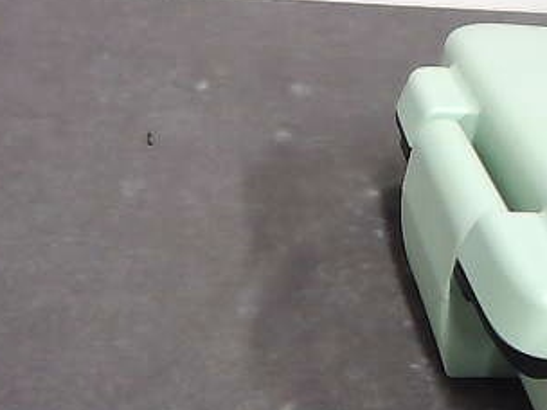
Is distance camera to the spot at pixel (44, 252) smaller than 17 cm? No.
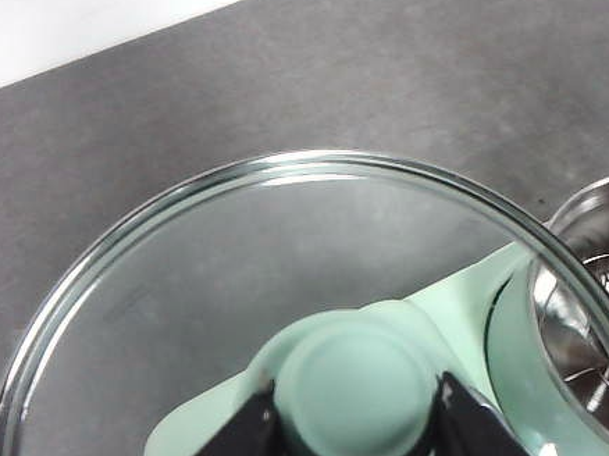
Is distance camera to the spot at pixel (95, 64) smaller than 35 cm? No.
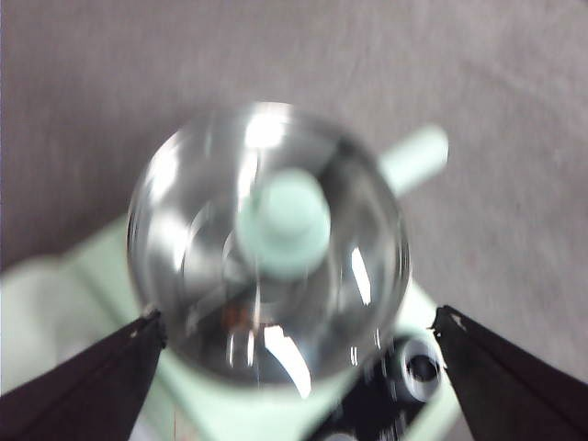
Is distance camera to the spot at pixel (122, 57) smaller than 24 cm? No.
